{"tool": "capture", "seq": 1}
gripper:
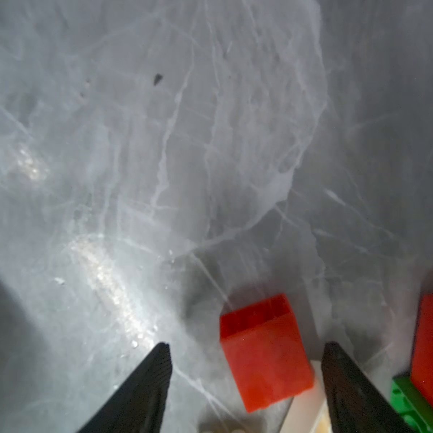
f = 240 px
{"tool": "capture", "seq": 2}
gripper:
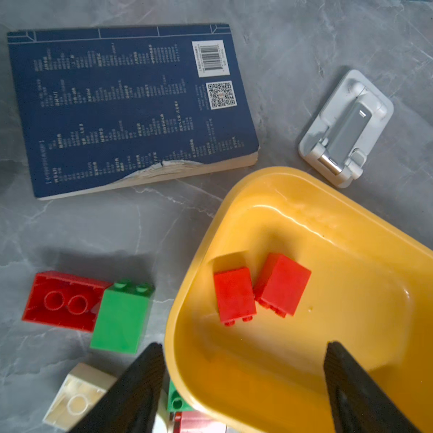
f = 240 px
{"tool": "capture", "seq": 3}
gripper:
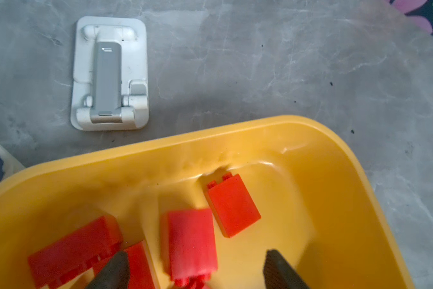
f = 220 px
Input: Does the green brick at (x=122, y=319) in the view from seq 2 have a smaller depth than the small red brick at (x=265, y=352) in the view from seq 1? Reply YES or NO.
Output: NO
